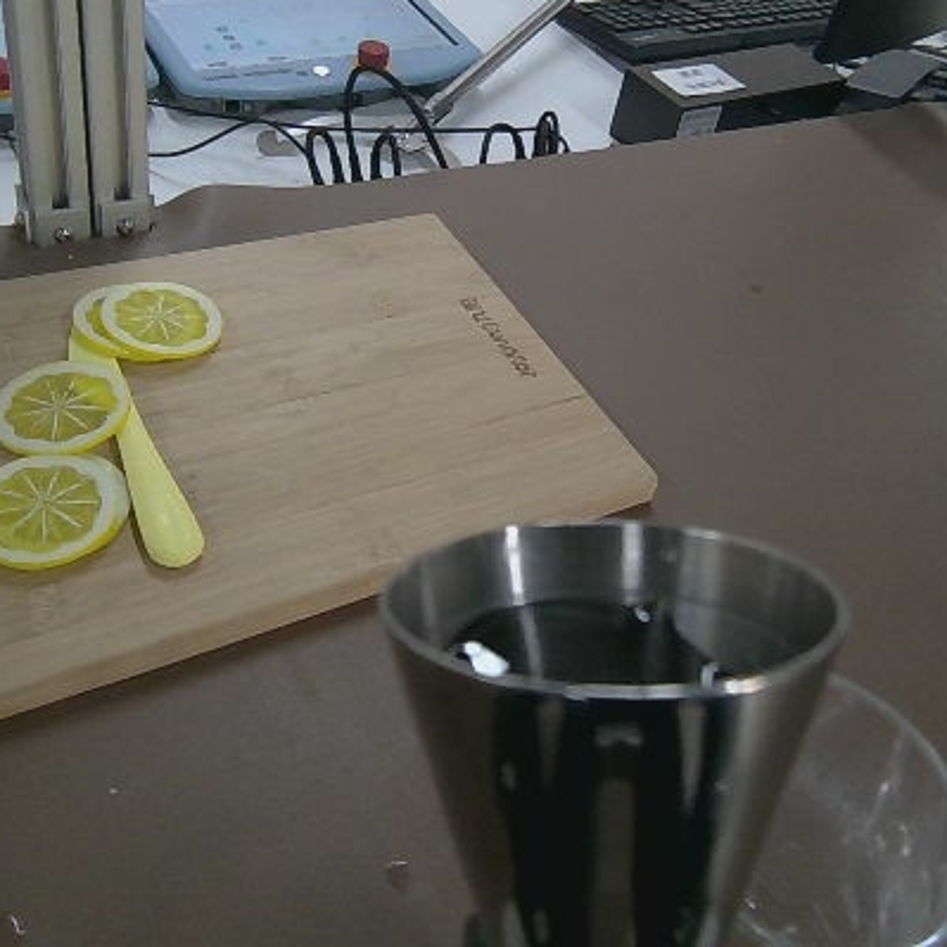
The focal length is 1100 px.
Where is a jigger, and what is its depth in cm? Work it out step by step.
Position in the image: (566, 782)
Opposite edges: (421, 734), (803, 734)
Apparent size = 803 - 421 = 382 px
True size ≈ 7.3 cm
Depth = focal length × true size / apparent size = 1100 × 7.3 / 382 = 21.0 cm
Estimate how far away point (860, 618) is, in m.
0.509
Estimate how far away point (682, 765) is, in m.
0.196
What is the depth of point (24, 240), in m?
0.594
